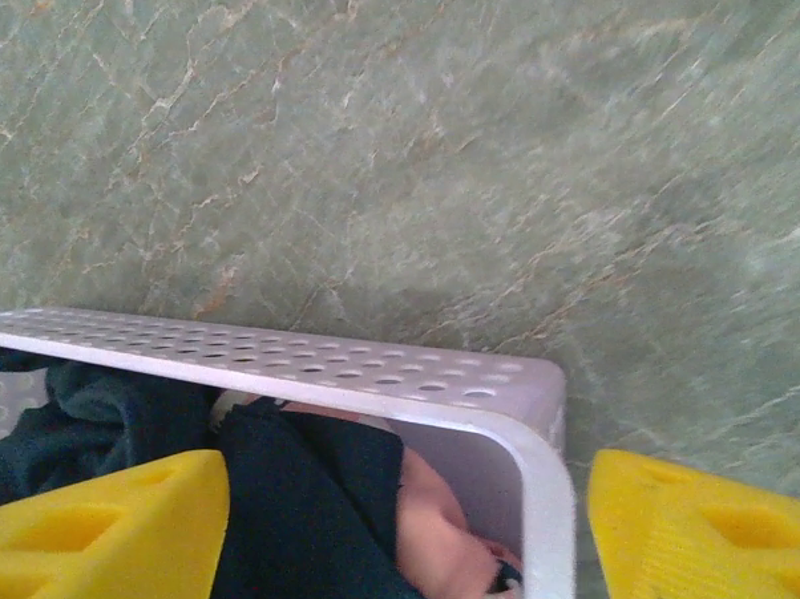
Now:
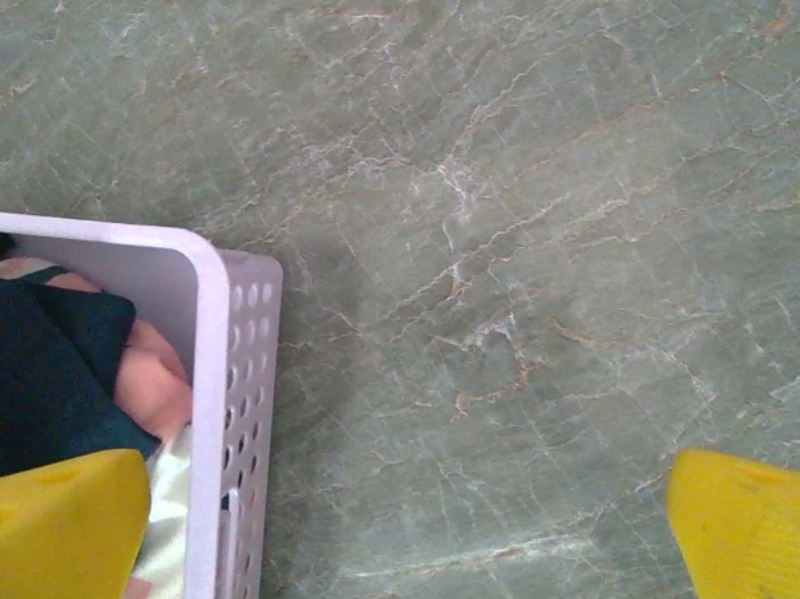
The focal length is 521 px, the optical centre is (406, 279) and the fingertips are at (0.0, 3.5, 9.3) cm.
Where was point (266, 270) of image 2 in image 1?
[549, 386]
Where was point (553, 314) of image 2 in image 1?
out of view
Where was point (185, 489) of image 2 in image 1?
out of view
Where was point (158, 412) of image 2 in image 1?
[449, 582]
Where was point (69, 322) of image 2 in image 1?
[336, 460]
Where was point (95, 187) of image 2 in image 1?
[329, 278]
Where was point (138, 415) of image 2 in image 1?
[428, 586]
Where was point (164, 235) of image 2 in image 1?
[473, 420]
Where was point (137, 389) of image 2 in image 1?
[421, 550]
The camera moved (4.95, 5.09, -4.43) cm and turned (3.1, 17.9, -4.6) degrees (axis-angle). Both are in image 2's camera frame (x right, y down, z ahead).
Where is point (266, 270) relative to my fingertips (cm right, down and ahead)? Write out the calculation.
In image 1: (549, 386)
Lens distortion: small
With the camera's turn undone = (549, 386) rotated by (-3.1, -17.9, 4.6) degrees = (374, 416)
Disparity in y = 416 - 270 = 146 px
Pixels from centre = 416 - 279 = 137 px
Depth = (focal length * move down - pixels from centre * move ahead) / disparity = (521 * 5.09 - 137 * (-4.43)) / 146 = (2651.89 - (-606.91)) / 146 = 3258.8 / 146 = 22.3 cm
Right of the camera = (x - centre x) * depth / focal length = (266 - 406) * 22.3 / 521 = -6.0 cm
Down from the camera = (y - centre y) * depth / focal length = (270 - 279) * 22.3 / 521 = -0.4 cm
From the fingertips = (right, down, depth) - fingertips = (-6.0, -0.4, 22.3) - (0.0, 3.5, 9.3) = (-6.0, -3.9, 13.0) cm
Would closing now pinch that exact spot? no
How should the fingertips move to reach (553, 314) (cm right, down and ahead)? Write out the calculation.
In image 1: out of view, so can't triangulate
Depth ~ 22.3 cm
Right of the camera = (x - centre x) * depth / focal length = (553 - 406) * 22.3 / 521 = 6.3 cm
Down from the camera = (y - centre y) * depth / focal length = (314 - 279) * 22.3 / 521 = 1.5 cm
From the fingertips = (right, down, depth) - fingertips = (6.3, 1.5, 22.3) - (0.0, 3.5, 9.3) = (6.3, -2.0, 13.0) cm
Would closing now pinch that exact spot? no
